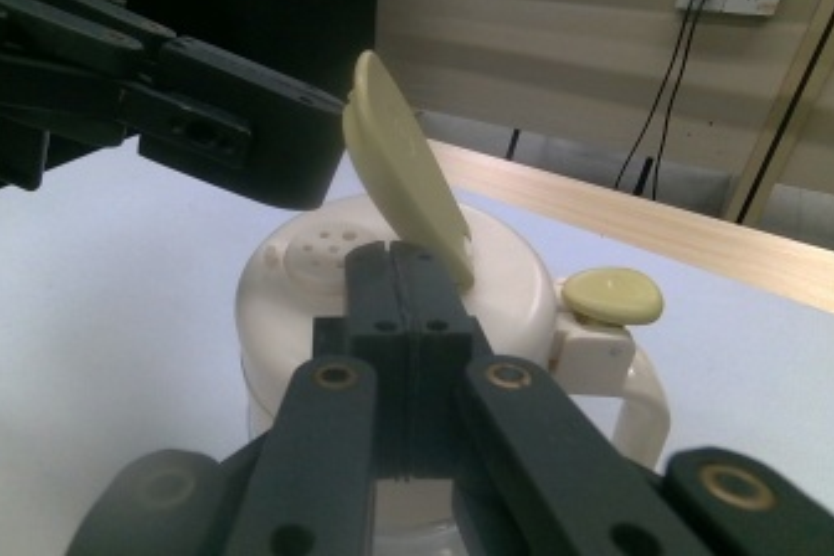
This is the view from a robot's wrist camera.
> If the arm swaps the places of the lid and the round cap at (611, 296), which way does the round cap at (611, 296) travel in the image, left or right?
Left.
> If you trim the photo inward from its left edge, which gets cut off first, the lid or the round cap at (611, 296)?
The lid.
